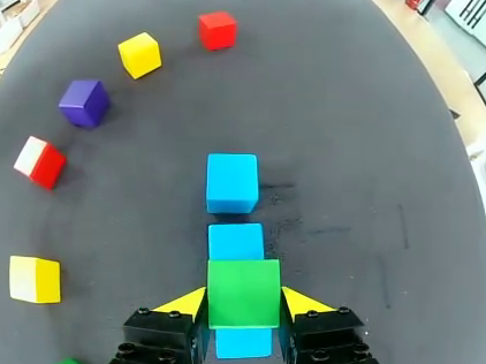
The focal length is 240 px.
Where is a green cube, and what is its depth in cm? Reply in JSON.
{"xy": [243, 292], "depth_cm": 9.1}
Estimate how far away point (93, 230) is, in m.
0.147
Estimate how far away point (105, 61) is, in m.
0.195
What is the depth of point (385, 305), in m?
0.160
